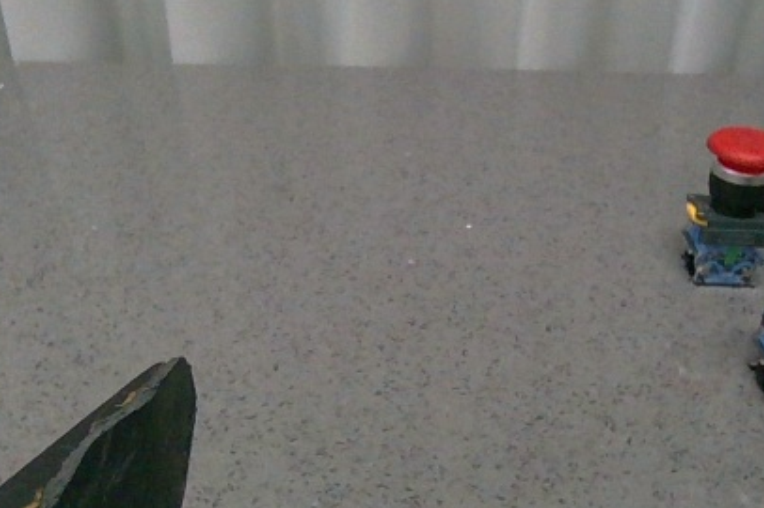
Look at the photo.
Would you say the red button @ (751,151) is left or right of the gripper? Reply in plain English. Confirmed: right.
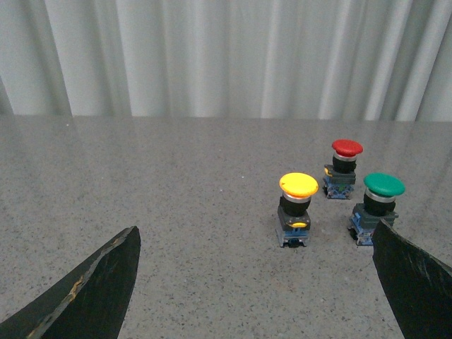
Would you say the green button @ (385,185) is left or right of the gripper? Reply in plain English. Confirmed: right.
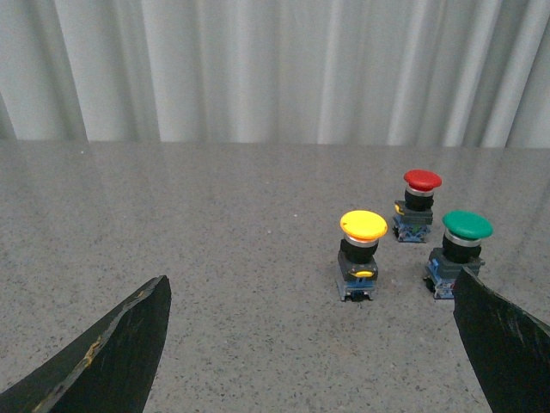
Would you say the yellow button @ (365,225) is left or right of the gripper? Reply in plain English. Confirmed: right.
